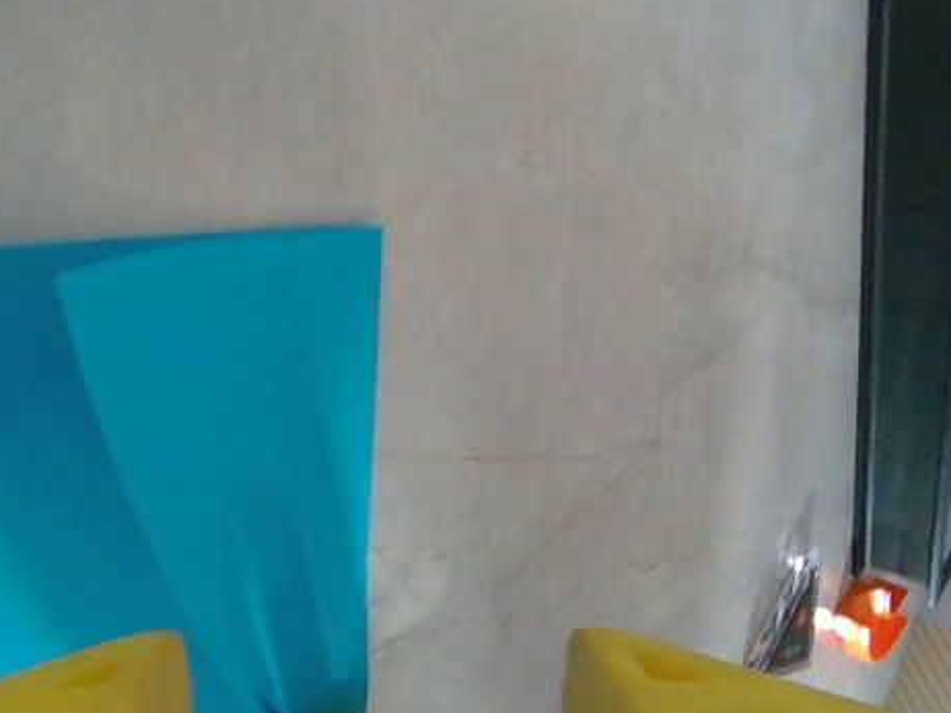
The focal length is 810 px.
Distance from the jaw tips to the cyan-blue paper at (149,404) along the approach axis? Round it.

About 3 in.

Which way should I jog the tool to line it up with the cyan-blue paper, left or right?

Confirmed: left.

